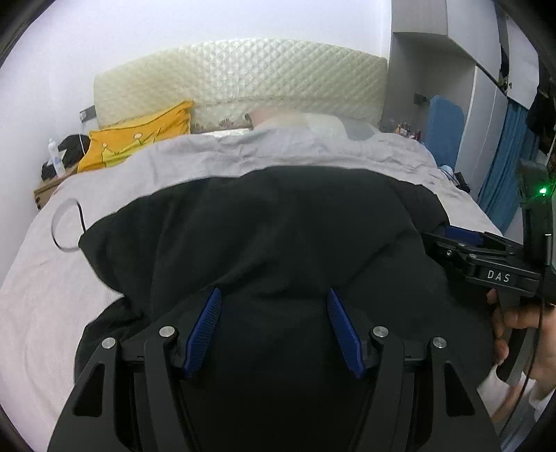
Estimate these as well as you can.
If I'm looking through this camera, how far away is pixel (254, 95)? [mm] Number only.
972

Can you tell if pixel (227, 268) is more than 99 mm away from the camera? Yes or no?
yes

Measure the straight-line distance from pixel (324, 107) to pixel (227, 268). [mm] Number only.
1233

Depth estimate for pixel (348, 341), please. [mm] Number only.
82

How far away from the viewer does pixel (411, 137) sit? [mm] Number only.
1179

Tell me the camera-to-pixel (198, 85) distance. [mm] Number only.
869

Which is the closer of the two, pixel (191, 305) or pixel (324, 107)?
pixel (191, 305)

